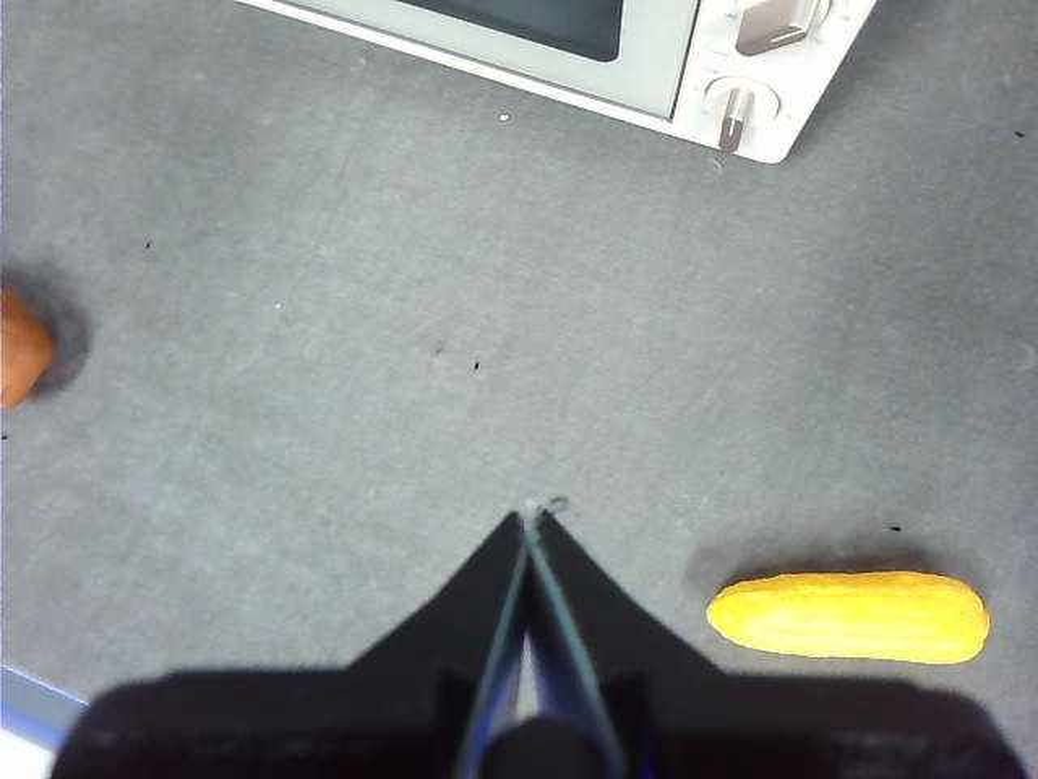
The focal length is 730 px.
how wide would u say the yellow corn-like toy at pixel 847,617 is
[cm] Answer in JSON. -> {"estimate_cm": 4.1}
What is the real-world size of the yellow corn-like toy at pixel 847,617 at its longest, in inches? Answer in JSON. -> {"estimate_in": 5.3}
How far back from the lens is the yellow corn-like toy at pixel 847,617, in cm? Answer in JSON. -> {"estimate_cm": 35.7}
